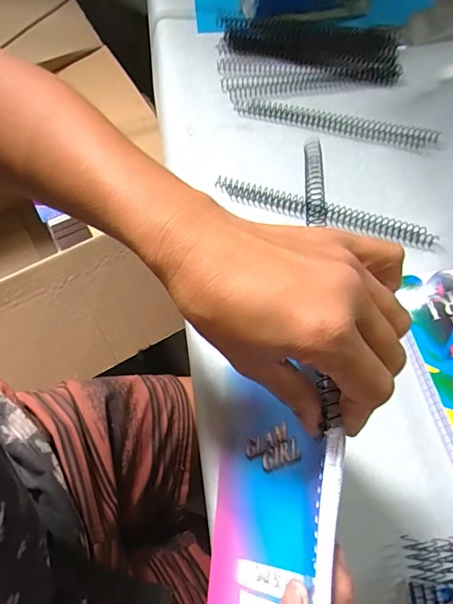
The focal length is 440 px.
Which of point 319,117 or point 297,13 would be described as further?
point 297,13

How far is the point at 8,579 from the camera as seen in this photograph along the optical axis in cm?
25.7

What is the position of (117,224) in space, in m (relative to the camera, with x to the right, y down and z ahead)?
(-0.053, -0.037, 0.205)

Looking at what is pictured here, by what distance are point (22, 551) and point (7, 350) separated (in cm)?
31.1

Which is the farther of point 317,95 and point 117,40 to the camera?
point 117,40

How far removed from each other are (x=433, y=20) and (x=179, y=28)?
12.84 inches

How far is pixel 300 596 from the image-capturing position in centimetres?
21.0

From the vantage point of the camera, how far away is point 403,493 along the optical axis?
1.141ft

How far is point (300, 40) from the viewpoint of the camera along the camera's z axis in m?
0.560

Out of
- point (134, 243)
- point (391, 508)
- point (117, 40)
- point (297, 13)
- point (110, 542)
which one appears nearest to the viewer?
point (134, 243)

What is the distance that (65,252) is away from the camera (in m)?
0.541

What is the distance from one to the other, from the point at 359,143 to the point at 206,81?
0.190 meters

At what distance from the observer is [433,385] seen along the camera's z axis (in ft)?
1.217

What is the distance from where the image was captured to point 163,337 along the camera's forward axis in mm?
617

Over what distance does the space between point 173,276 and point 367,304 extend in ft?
0.274

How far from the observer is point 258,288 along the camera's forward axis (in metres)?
0.184

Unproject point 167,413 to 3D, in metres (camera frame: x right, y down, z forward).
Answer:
(-0.073, 0.136, 0.517)

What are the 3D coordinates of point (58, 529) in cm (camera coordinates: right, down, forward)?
(-15.0, 20.3, 36.8)

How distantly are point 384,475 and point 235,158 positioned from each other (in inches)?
13.62

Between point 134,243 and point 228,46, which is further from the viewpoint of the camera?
point 228,46

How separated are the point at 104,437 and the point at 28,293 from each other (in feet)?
0.694

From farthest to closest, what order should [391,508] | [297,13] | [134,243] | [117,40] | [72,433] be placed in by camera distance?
1. [117,40]
2. [297,13]
3. [72,433]
4. [391,508]
5. [134,243]

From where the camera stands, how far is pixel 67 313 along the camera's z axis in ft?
1.807
